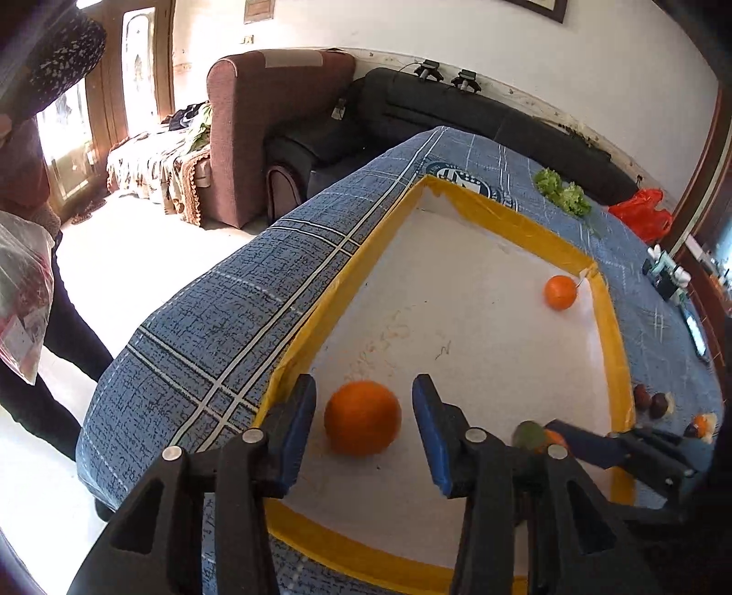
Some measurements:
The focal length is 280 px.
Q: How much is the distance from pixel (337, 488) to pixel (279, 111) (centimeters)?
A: 141.1 centimeters.
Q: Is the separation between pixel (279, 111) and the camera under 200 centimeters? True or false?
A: True.
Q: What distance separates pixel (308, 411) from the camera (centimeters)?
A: 10.0 centimeters.
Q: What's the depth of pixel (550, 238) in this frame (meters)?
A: 0.260 meters.
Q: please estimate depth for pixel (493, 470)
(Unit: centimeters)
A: 6.0 centimeters.
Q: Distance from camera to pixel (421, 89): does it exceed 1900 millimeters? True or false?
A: False.
